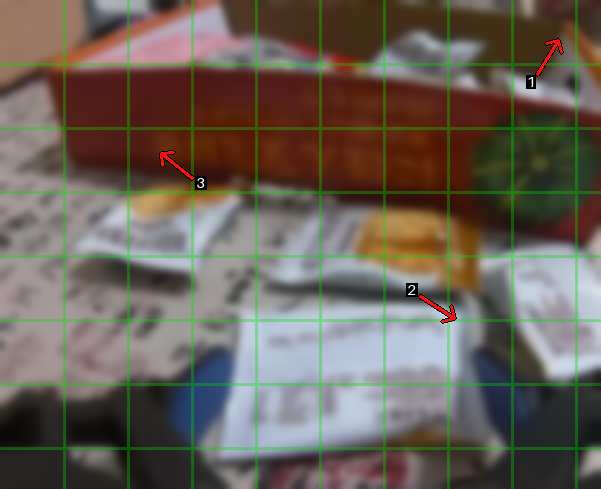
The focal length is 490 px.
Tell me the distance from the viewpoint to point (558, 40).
33.9 centimetres.
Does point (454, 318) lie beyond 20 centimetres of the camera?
Nope.
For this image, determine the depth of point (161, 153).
27.1 centimetres.
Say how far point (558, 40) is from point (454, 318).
30.3 centimetres.
